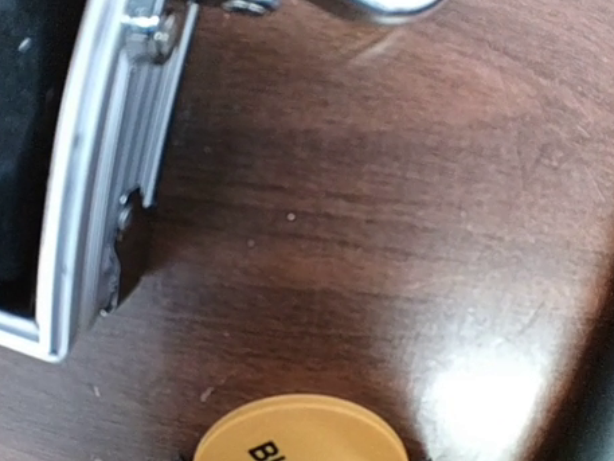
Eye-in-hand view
Prompt: How far into the scene is pixel (226, 78), counting from the camera, in cm? Just the number.
Response: 7.1

Prompt: What depth would a depth sensor at the camera report for pixel (3, 437), in cm? Just the number.
Response: 8.6

Prompt: Give me the depth of pixel (328, 296). Report lengths in cm. Just the number.
Response: 7.9

Prompt: i need the depth for pixel (274, 51)
Report lengths in cm. Just the number.
Response: 7.0

Prompt: What distance is pixel (284, 94) from the camera at, in cm? Just the number.
Response: 7.2

Prompt: Under 6 cm from the camera, pixel (491, 300)?
Response: No.

Prompt: Please report the distance between the lens and pixel (320, 153). Report lengths in cm. Just the number.
Response: 7.4

